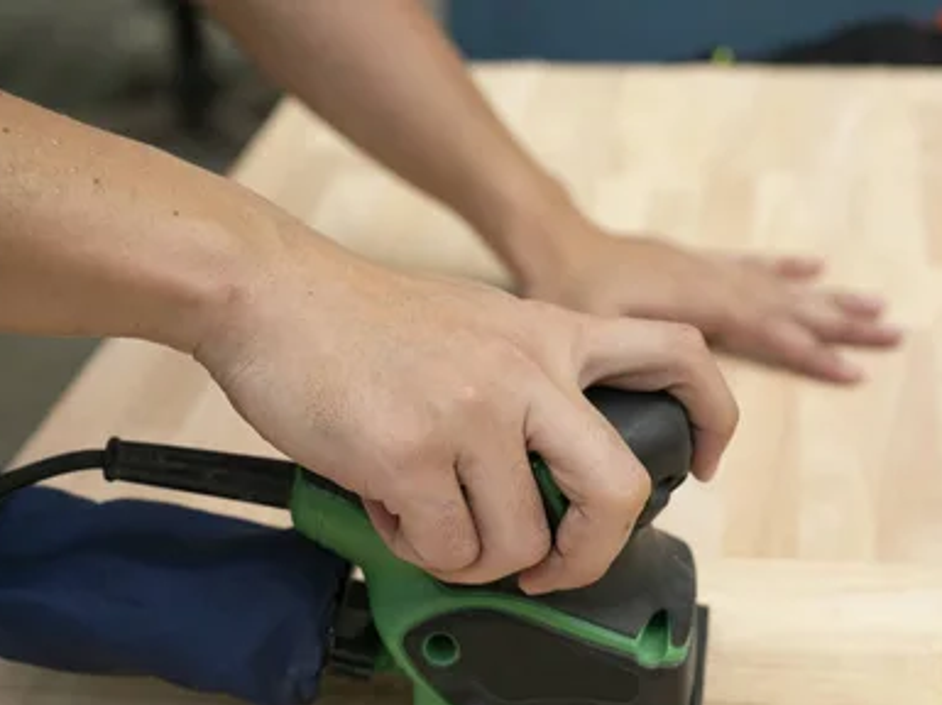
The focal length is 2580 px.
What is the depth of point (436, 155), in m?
1.198
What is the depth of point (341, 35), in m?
1.155
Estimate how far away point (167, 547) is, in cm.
93.0
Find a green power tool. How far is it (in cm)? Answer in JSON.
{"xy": [537, 654], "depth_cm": 88.3}
